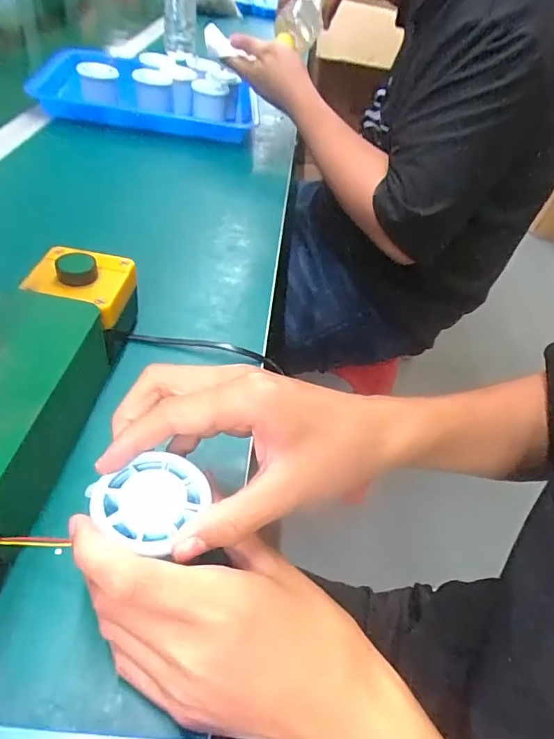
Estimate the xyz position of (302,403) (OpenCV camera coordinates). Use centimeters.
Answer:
(1.2, 1.7, 23.8)

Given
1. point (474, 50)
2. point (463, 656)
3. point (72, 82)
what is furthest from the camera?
point (72, 82)

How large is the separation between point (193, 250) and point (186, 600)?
0.398 m

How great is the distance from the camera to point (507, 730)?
0.266m

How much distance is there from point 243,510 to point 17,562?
0.438ft

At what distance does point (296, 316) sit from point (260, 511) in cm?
55.4

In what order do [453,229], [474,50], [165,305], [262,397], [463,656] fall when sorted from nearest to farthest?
[262,397], [463,656], [165,305], [474,50], [453,229]

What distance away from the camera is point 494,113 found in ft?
1.683

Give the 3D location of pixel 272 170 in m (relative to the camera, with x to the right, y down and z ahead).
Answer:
(-0.007, -0.300, 0.732)

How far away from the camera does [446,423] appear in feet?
0.938

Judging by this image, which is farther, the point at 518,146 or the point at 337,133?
the point at 337,133

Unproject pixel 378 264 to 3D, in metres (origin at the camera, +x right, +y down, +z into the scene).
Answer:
(0.143, -0.146, 0.679)

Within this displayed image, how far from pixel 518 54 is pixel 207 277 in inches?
15.58

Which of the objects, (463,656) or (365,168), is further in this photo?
(365,168)

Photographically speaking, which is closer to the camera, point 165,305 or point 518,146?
point 165,305

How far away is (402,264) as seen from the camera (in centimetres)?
64.8

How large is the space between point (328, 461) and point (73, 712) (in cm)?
16.4

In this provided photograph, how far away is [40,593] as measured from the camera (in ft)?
0.832

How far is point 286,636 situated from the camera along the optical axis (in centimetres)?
20.8

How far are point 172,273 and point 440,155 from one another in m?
0.325

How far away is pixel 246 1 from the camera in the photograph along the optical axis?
1623 mm

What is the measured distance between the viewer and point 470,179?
55.3cm

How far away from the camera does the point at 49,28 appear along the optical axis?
1.913m
